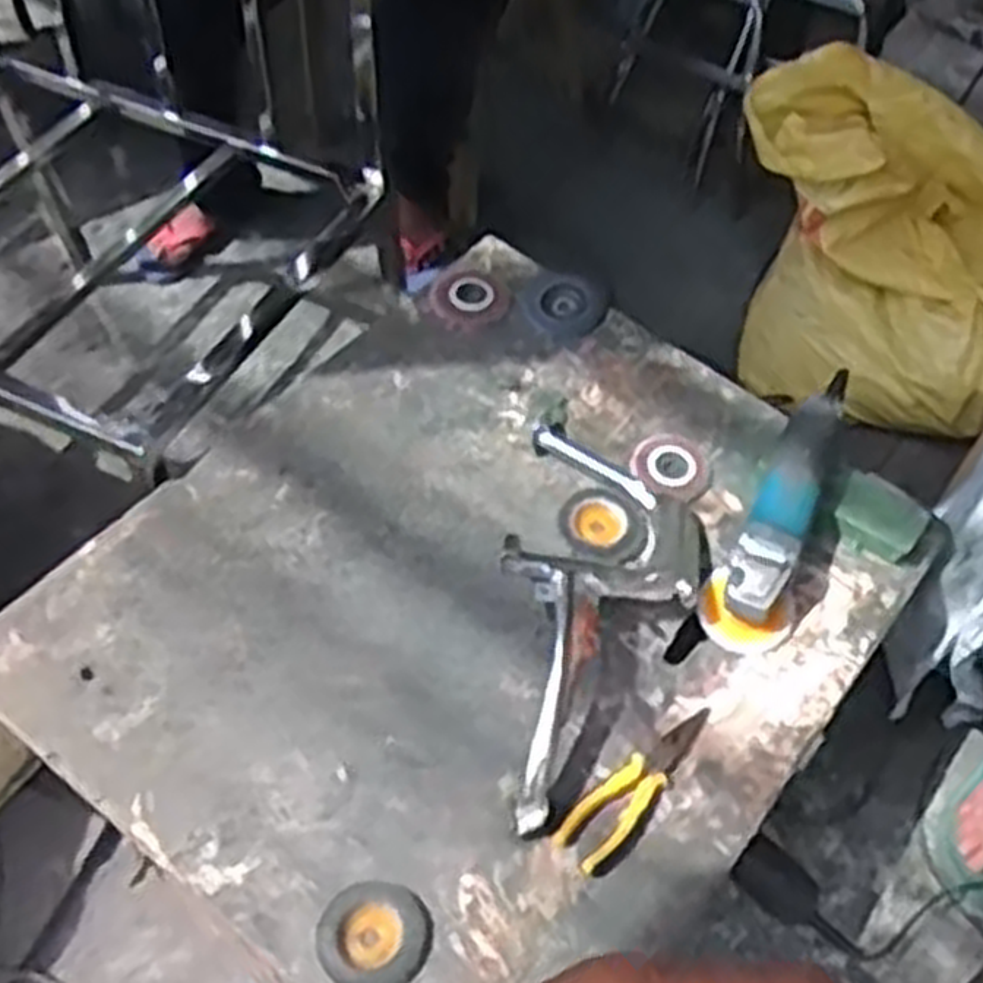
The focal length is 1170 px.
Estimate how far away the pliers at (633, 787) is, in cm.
107.6
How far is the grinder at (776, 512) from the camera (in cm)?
122.9
